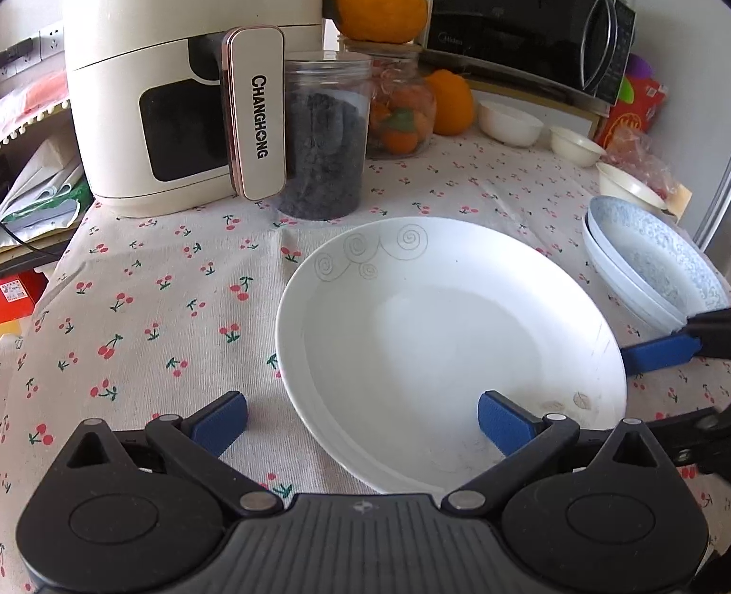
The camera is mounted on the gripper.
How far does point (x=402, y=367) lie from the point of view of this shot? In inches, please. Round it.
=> ~7 in
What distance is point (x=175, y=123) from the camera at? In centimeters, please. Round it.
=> ~20 cm
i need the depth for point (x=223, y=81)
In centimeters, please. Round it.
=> ~16 cm
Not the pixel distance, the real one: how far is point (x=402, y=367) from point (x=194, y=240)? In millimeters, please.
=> ~171 mm
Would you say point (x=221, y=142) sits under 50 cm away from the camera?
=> yes
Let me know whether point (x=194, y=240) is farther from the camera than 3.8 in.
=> yes
